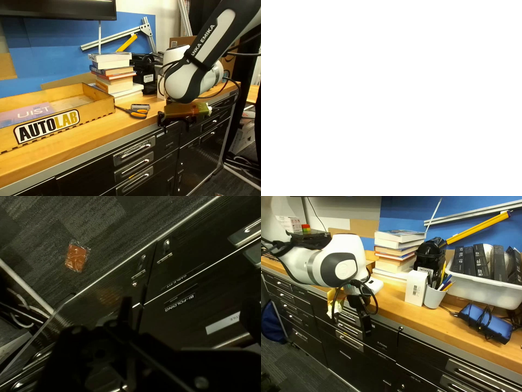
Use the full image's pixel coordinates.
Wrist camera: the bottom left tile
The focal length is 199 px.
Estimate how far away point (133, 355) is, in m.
0.09
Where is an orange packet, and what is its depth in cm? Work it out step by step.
Pixel: (76, 257)
Edges: (66, 252), (87, 259)
Size in the image = √((87 - 66)² + (259 - 252)²) = 22 px
Physical size ≈ 12.1 cm
Depth = focal length · physical size / size in the image = 199 · 12.1 / 22 = 109.5 cm
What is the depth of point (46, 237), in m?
1.09
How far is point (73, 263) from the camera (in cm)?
114.8
